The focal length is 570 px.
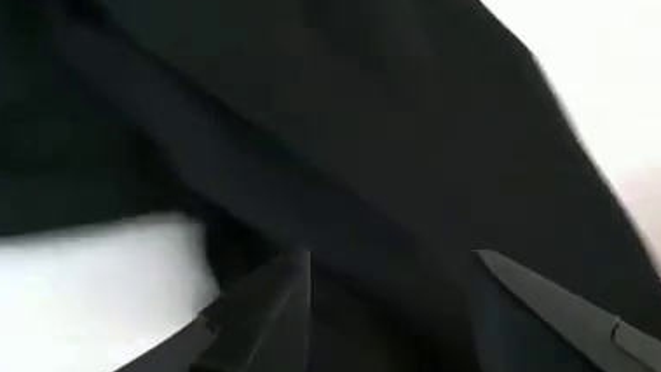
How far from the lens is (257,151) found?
0.736 feet

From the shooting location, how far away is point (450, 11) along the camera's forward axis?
0.266 metres

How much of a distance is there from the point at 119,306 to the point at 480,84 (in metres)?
0.184

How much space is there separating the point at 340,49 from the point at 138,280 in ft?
0.415

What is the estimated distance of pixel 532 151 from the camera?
0.855 ft

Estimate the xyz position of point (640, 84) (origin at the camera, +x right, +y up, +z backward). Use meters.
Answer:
(0.174, 0.057, -0.311)

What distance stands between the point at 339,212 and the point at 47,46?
12.9 centimetres

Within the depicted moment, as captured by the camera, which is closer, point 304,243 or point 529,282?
point 529,282

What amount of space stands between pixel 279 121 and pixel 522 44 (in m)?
0.134

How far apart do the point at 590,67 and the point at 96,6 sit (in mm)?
246

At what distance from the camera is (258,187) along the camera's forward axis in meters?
0.226

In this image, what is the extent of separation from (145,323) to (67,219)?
5.1 centimetres

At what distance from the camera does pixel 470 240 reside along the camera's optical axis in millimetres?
243

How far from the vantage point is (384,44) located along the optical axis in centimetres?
24.6

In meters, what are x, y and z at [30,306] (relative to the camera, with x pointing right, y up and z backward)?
(-0.113, -0.045, -0.213)

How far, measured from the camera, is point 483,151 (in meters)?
0.252

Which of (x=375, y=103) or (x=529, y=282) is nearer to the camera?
(x=529, y=282)

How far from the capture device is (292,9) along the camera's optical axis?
23.6 cm

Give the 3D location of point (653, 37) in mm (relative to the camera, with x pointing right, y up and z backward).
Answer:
(184, 85, -316)

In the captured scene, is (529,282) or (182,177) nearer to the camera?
(529,282)

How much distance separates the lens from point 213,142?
0.727ft
